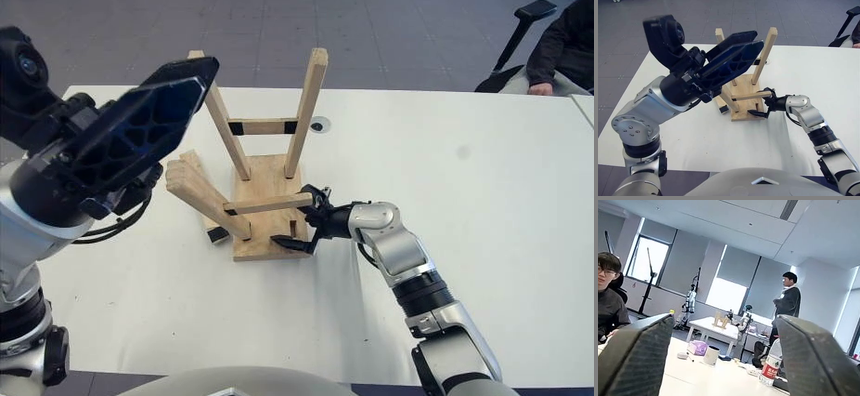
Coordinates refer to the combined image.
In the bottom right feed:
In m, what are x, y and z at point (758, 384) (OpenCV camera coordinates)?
(0.161, 0.479, 1.134)

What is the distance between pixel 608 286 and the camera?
1.510 m

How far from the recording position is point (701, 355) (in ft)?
4.153

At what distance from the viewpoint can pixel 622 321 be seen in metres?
1.511

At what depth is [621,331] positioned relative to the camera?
71 millimetres

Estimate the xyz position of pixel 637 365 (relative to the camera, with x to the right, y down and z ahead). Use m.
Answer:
(-0.029, 0.022, 0.066)

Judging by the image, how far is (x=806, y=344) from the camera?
6.8 centimetres

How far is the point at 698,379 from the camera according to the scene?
3.032 ft

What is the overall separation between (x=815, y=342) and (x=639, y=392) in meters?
0.059

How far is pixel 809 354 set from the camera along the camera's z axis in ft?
0.217

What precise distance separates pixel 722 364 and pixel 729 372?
11.6 cm

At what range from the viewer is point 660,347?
0.085m

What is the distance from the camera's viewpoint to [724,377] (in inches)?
41.61

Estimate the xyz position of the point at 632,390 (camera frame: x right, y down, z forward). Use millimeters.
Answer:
(-29, 28, 62)
